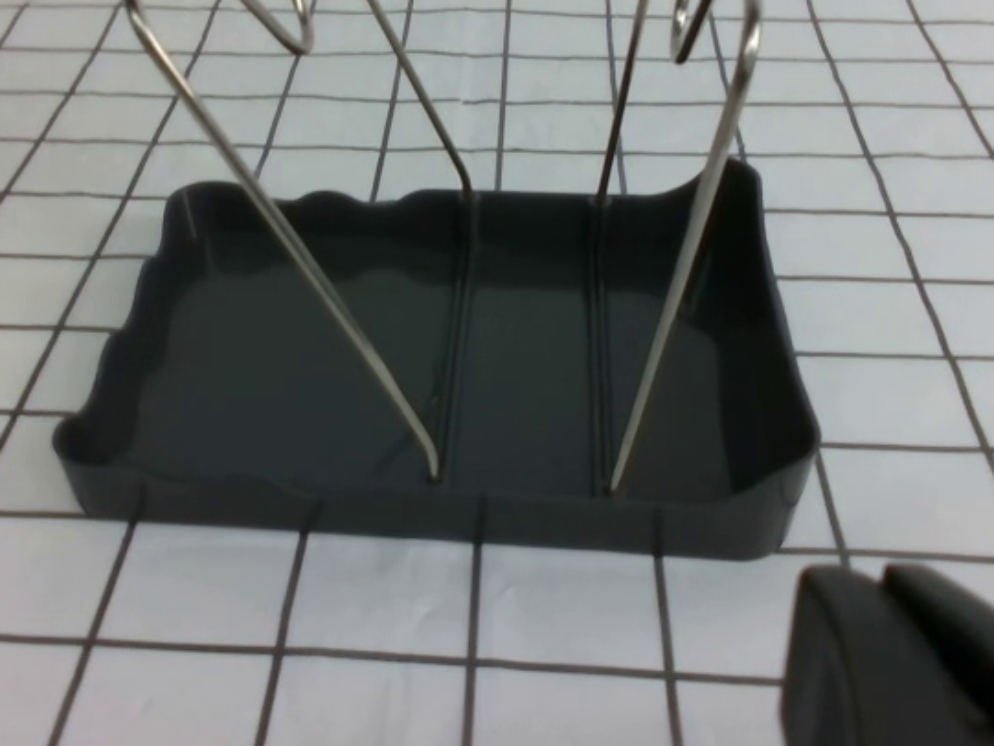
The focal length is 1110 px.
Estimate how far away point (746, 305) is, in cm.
39.1
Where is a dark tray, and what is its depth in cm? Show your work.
Pixel: (508, 305)
Endpoints: (129, 320), (795, 364)
Size in pixels = sqrt((795 - 129)**2 + (364 - 320)**2) = 667 px
Real size ~ 21.9 cm
Distance = focal length * real size / size in pixels = 1110 * 21.9 / 667 = 36.4 cm
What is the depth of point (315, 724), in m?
0.277
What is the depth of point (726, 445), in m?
0.348
